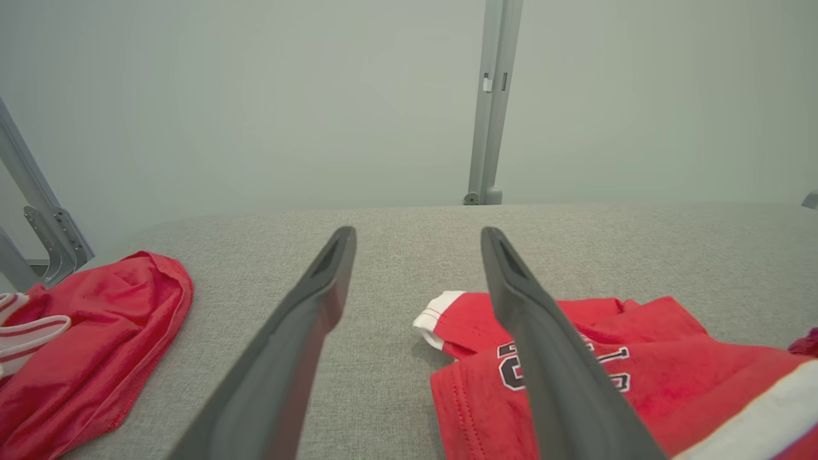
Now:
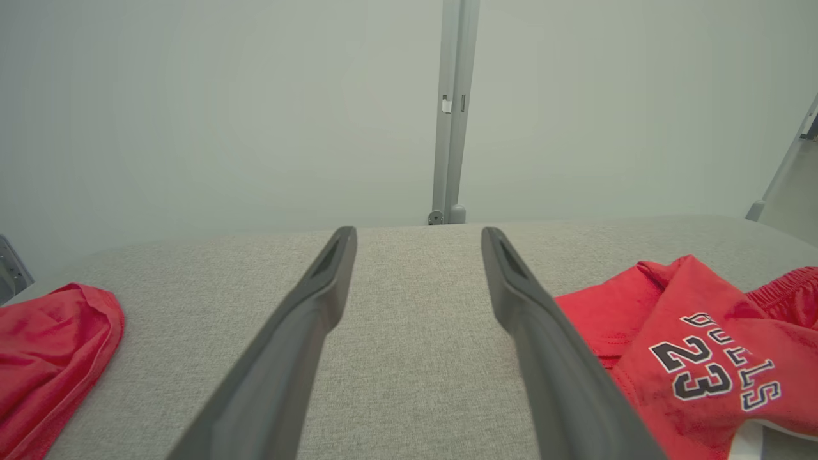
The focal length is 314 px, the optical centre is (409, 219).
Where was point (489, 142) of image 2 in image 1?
[530, 122]
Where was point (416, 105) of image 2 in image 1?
[457, 83]
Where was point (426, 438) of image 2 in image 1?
hidden
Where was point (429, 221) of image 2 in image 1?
[465, 202]
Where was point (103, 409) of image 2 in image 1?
[182, 365]
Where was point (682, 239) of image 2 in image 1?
[740, 225]
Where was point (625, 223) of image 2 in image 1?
[678, 207]
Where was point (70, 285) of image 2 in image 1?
[140, 252]
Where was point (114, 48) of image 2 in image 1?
[164, 28]
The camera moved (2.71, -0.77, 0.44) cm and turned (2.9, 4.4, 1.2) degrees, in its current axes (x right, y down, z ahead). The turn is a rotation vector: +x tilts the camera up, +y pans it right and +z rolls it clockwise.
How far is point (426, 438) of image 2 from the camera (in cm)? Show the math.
Match in image 1: hidden, so can't triangulate
Depth by eye ~ 18.8 cm
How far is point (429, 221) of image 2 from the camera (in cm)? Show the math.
Match in image 1: (465, 202)
Lens distortion: small
Without the rotation = (465, 202) rotated by (-2.9, -4.4, -1.2) degrees = (440, 217)
Disparity in x = 440 - 429 = 11 px
Pixels from centre = 440 - 409 = 31 px
Depth = (focal length * move right - pixels from centre * move ahead) / disparity = (314 * 2.71 - 31 * 0.44) / 11 = (850.94 - 13.64) / 11 = 837.3 / 11 = 76.1 cm
